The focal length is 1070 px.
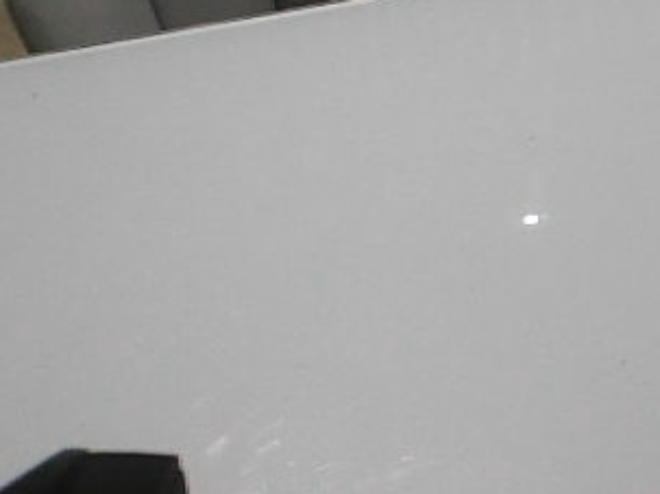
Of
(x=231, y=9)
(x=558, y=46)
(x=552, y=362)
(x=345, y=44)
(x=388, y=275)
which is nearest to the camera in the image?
(x=552, y=362)

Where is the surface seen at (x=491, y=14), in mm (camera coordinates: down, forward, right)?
(-172, 787, 119)

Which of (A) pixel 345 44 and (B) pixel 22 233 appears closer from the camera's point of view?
(B) pixel 22 233

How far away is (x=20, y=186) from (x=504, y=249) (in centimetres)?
32.9

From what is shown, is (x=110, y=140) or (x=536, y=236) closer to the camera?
(x=536, y=236)

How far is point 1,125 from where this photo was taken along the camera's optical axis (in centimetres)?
78.9

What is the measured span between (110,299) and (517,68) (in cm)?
31.0

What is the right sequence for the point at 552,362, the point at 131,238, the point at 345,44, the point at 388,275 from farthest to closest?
the point at 345,44, the point at 131,238, the point at 388,275, the point at 552,362

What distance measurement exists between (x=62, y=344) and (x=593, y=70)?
374 millimetres

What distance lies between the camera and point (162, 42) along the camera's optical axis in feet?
2.79

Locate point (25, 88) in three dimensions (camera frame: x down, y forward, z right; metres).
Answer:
(-0.116, 0.829, -0.222)

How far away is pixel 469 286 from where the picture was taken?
55.0 centimetres

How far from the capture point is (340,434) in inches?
19.14

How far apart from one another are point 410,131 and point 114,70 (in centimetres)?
26.0

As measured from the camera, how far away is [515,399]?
0.48m

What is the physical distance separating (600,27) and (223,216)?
301mm

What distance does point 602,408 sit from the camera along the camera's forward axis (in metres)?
0.46

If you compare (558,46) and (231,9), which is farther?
(231,9)

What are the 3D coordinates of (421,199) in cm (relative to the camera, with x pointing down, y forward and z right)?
(-2.8, 61.9, 5.3)

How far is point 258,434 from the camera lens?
1.631ft

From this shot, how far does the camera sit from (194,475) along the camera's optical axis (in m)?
0.48

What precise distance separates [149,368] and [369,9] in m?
0.39

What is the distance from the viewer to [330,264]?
0.59 meters
